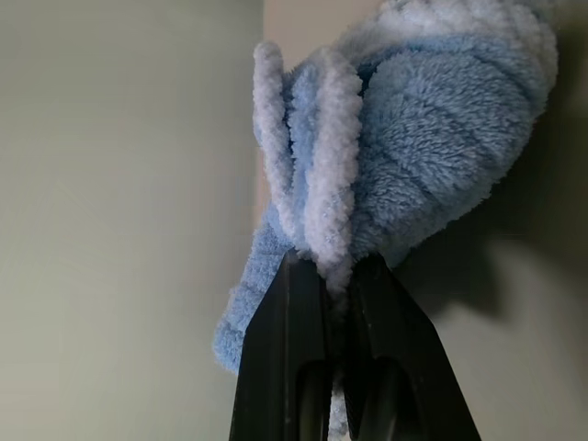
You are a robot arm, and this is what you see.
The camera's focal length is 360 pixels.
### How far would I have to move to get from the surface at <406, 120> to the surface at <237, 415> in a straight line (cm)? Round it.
Measured in 3D, the distance from the surface at <406, 120> to the surface at <237, 415> is 6 cm.

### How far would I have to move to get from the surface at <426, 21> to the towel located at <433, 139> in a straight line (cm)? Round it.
Measured in 3D, the distance from the surface at <426, 21> to the towel located at <433, 139> is 3 cm.

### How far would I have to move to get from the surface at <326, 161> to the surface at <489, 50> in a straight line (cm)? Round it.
Measured in 3D, the distance from the surface at <326, 161> to the surface at <489, 50> is 4 cm.

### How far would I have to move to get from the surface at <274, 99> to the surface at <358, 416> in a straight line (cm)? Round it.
Measured in 3D, the distance from the surface at <274, 99> to the surface at <358, 416> is 7 cm.

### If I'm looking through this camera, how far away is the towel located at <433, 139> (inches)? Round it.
Relative to the camera, the towel located at <433, 139> sits at a depth of 3 in.

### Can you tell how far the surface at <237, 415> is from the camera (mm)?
The z-distance from the camera to the surface at <237, 415> is 56 mm.

